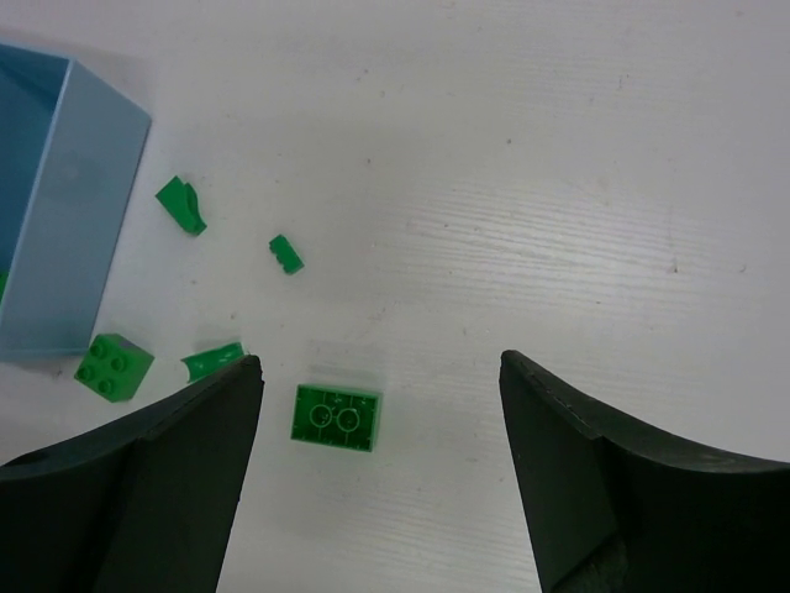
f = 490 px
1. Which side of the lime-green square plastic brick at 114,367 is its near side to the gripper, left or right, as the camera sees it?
Right
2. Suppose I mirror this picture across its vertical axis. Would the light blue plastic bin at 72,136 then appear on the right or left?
Right
